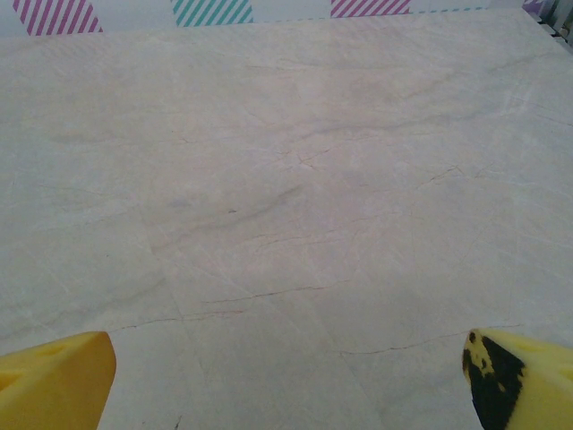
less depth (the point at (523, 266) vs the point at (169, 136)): The point at (523, 266).
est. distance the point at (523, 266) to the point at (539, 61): 22.1 cm.
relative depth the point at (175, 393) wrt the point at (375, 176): -7.4 cm.
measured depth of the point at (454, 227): 19.4 cm.
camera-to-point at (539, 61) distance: 29.8 cm.
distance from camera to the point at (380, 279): 17.7 cm.
